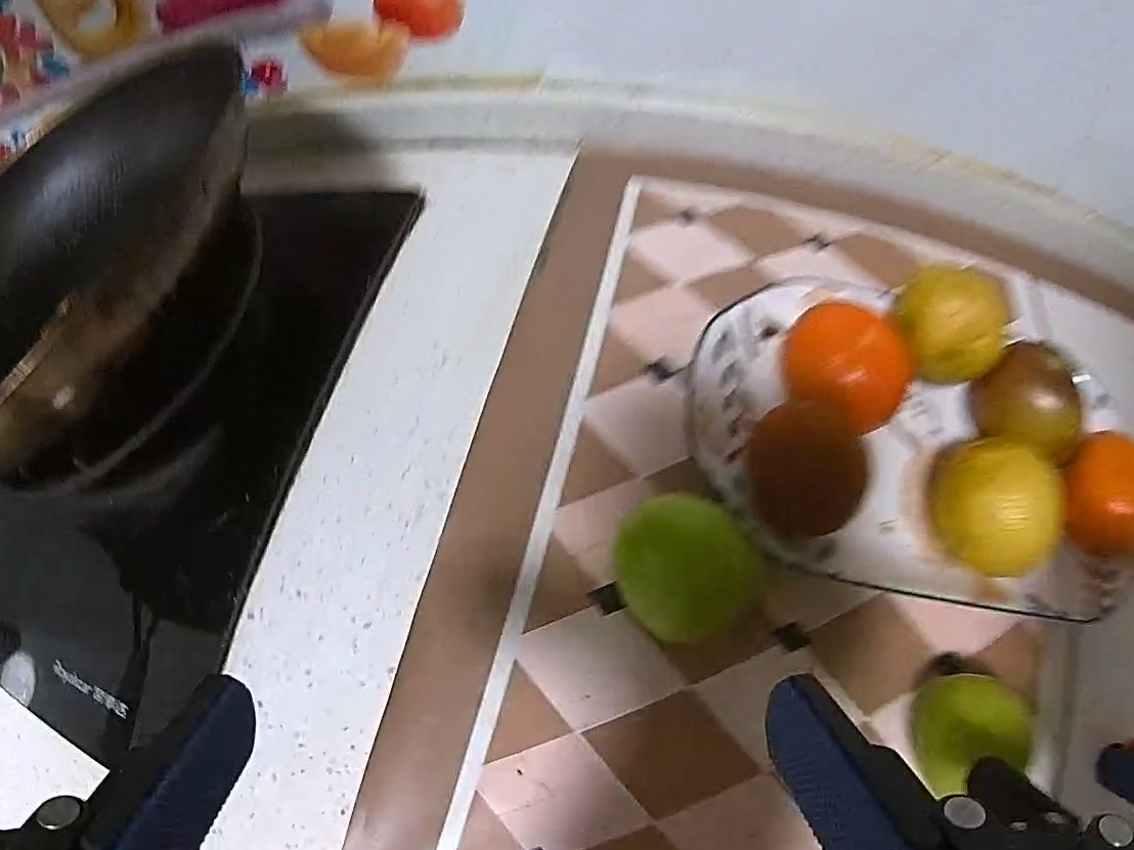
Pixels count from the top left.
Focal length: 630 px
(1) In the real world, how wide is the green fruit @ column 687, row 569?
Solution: The green fruit @ column 687, row 569 has a width of 5 cm.
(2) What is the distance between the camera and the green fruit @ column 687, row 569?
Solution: The photo places the green fruit @ column 687, row 569 at a depth of 22 cm.
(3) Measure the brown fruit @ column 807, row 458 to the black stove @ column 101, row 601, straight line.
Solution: From the brown fruit @ column 807, row 458 to the black stove @ column 101, row 601 it is 36 cm.
